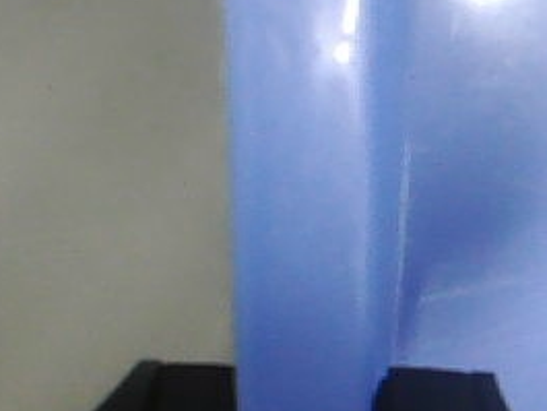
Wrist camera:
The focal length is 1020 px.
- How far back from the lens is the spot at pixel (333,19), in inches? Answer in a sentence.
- The spot at pixel (333,19) lies at roughly 3.5 inches from the camera.
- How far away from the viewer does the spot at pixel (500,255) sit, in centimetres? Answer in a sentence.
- The distance from the camera to the spot at pixel (500,255) is 16.5 centimetres.
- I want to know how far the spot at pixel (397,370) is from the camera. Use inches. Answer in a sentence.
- Seen from the camera, the spot at pixel (397,370) lies at a depth of 4.3 inches.
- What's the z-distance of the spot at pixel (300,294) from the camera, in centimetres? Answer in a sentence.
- The range from the camera to the spot at pixel (300,294) is 9.7 centimetres.
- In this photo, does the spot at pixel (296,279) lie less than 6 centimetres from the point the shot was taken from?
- No
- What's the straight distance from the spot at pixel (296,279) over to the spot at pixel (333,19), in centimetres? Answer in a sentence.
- Measured in 3D, the distance from the spot at pixel (296,279) to the spot at pixel (333,19) is 2.5 centimetres.
